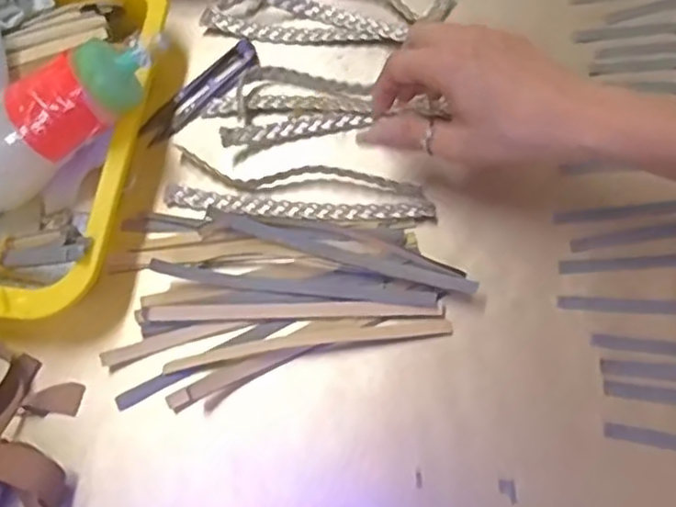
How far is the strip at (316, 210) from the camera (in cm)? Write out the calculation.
Edges: (164, 196), (436, 216)
Real size parallel to the image plane ≈ 17.5 cm
Size in the image = √((436 − 164)² + (216 − 196)²) = 273 px
Focal length ≈ 700 px
Distance = focal length × real size / size in the image = 700 × 17.5 / 273 = 44.9 cm
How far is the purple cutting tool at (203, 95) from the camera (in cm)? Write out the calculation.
Edges: (141, 134), (251, 43)
Real size parallel to the image plane ≈ 10.0 cm
Size in the image = √((251 − 141)² + (134 − 43)²) = 143 px
Distance = focal length × real size / size in the image = 700 × 10.0 / 143 = 49.0 cm
